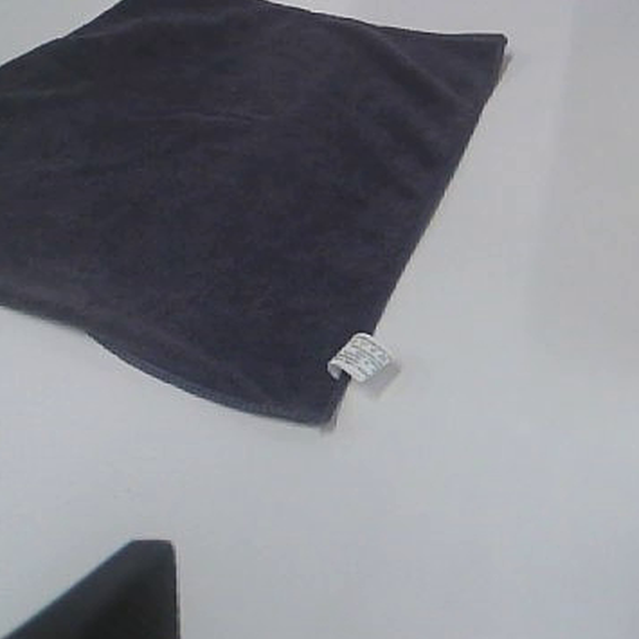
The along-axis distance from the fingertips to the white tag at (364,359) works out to 12in.
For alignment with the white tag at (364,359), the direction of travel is left.
